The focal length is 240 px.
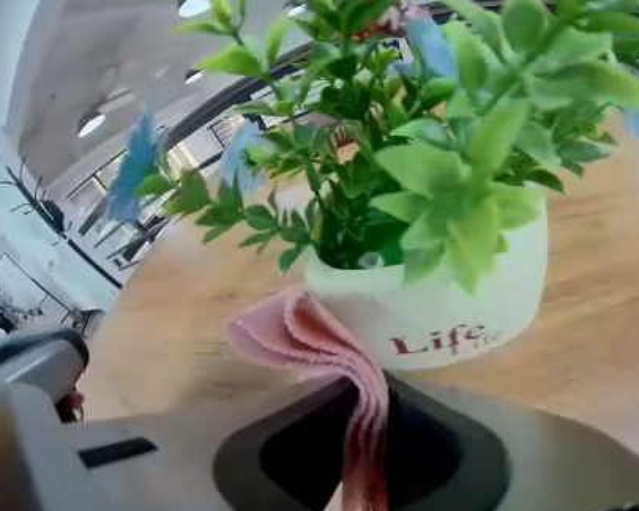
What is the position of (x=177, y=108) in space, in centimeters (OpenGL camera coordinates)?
(-347.5, 339.5, -493.7)

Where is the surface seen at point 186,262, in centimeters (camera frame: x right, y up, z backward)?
(-20.2, -1.0, -35.5)

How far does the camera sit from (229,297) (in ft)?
0.808

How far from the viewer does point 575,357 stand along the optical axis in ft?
0.250

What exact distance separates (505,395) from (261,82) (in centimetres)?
106.2

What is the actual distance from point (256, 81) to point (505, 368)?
1.052 m

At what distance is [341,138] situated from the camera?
37.4 cm

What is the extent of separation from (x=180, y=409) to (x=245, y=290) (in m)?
0.124

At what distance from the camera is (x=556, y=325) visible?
0.092 metres

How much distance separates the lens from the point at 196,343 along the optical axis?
0.734 ft

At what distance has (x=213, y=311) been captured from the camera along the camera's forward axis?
0.243 meters

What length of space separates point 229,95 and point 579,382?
3.816 feet

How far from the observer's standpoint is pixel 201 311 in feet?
0.831

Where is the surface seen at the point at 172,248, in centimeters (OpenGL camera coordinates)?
(-27.6, 1.3, -43.2)

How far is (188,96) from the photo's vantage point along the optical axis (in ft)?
16.201

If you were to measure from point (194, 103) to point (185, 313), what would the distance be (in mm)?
6859

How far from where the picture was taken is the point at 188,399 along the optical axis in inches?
7.26
